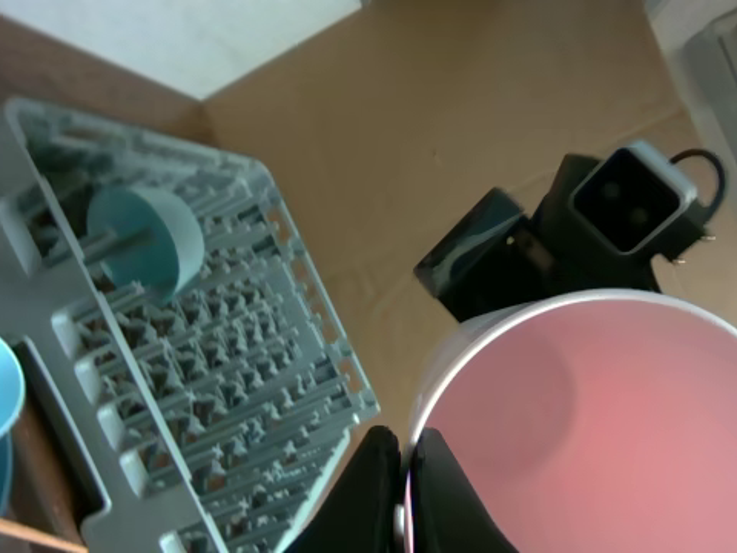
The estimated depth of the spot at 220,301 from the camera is 686 millimetres.
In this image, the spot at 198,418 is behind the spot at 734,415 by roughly 470 millimetres.
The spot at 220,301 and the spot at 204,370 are 115 millimetres apart.
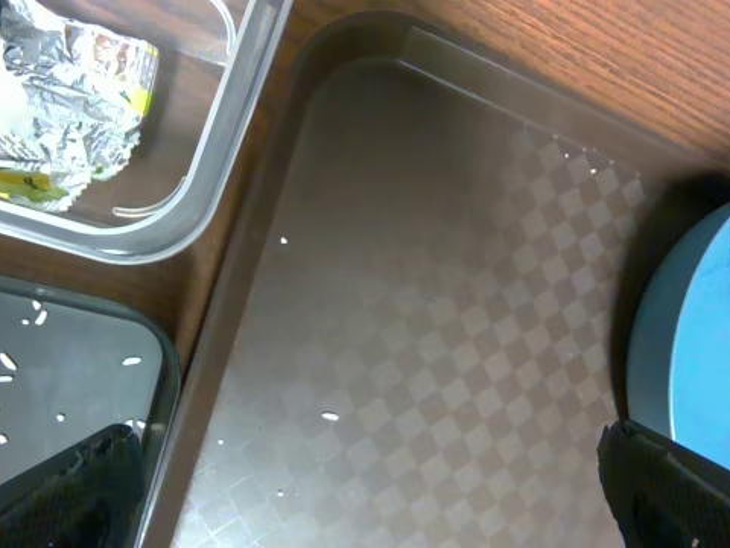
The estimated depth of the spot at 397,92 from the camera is 221 millimetres.
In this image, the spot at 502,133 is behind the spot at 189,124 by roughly 38 millimetres.
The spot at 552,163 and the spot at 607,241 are 50 millimetres apart.
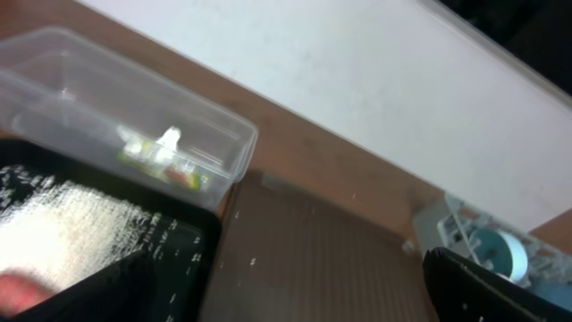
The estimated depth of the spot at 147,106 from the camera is 453 millimetres.
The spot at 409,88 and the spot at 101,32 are 708 millimetres apart.
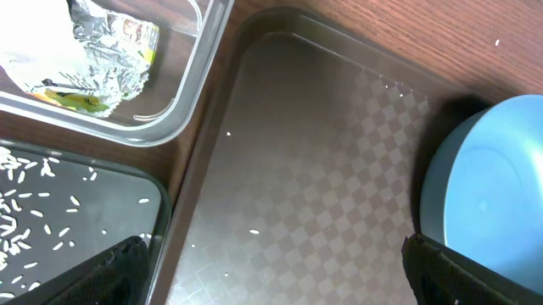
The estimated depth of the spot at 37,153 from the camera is 172 millimetres.
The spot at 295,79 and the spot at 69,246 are 198 millimetres apart.
